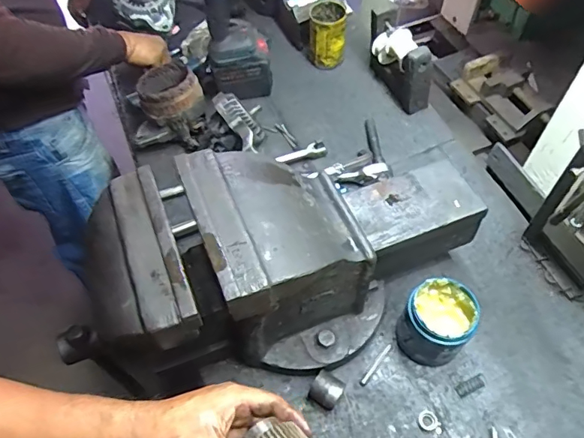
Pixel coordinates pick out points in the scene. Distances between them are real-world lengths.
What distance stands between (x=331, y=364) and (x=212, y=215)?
30.1cm

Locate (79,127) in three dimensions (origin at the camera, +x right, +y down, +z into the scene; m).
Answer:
(-0.445, -0.191, 1.019)

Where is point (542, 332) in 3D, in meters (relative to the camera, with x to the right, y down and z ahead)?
(0.374, 0.170, 0.729)

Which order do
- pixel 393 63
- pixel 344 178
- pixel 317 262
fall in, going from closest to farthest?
pixel 317 262
pixel 344 178
pixel 393 63

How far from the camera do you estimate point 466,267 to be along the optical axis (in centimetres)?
79.0

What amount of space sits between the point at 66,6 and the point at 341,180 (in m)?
0.883

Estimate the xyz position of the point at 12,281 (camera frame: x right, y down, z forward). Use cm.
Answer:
(-96.5, 21.6, 168.3)

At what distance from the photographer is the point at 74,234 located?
46.39 inches

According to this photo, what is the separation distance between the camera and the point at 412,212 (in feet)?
2.172

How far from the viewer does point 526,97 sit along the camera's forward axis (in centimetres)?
112.7

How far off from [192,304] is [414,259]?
0.374 meters

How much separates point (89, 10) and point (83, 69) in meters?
0.475

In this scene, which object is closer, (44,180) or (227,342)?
(227,342)

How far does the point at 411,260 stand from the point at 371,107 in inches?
15.78

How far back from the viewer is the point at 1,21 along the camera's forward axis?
2.368 feet

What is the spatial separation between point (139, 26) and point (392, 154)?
61.2 cm

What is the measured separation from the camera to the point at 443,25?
1.488 metres

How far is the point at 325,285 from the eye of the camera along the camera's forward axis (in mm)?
595

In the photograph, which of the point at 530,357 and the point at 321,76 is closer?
the point at 530,357

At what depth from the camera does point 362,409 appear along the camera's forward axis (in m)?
0.662

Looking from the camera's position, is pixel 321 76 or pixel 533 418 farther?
pixel 321 76

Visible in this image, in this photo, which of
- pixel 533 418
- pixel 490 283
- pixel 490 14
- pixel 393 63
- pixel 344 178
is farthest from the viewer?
pixel 490 14

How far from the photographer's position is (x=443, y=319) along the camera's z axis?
0.660 m
